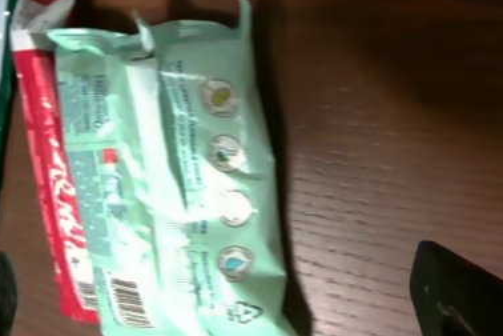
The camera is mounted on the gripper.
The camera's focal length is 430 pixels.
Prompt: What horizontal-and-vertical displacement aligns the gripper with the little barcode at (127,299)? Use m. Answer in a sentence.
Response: The gripper is lined up with the little barcode at (127,299) once it moves 0.030 m left and 0.055 m down.

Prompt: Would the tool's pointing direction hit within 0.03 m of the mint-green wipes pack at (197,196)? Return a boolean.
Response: true

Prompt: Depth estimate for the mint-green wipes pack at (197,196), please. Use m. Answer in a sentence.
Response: The distance from the camera to the mint-green wipes pack at (197,196) is 0.146 m.

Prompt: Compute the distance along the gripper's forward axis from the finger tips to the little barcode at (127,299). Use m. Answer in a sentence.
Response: Along where the gripper points, the separation between its tips and the little barcode at (127,299) is 0.049 m.

